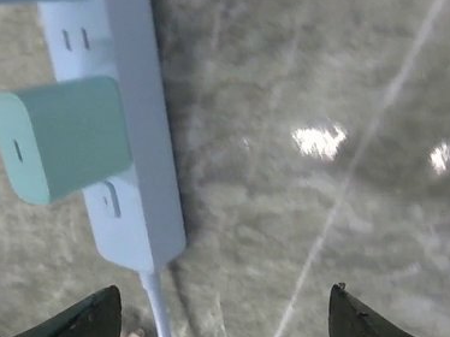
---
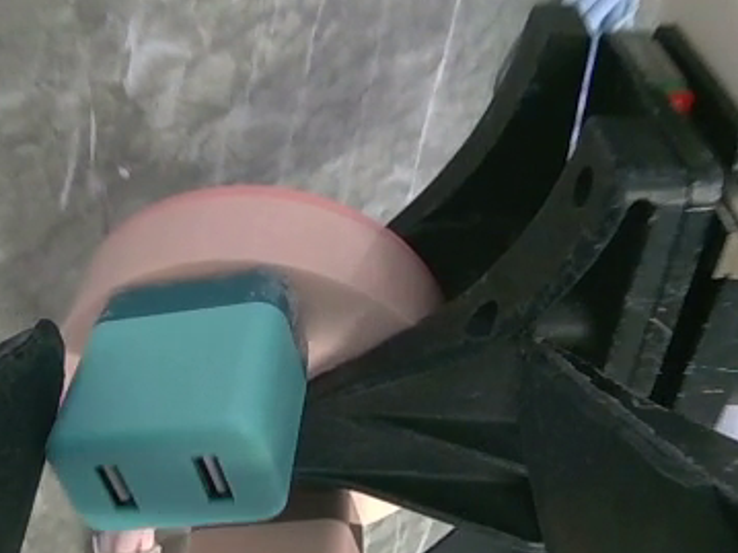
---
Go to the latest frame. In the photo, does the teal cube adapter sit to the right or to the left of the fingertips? left
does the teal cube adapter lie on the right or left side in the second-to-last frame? left
